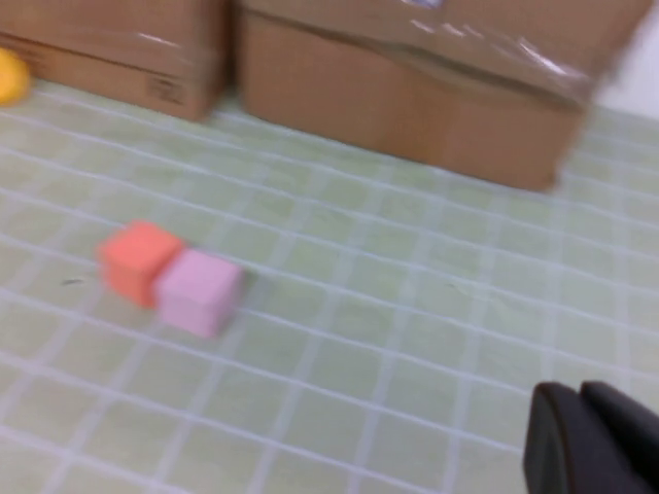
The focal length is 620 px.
> Depth of pixel (383, 378) from the viewer?
37.1cm
> What distance is pixel (624, 165) from the camera at?
55.2cm
> Compare the depth of pixel (128, 314) and pixel (300, 219). Which is farther?
Pixel (300, 219)
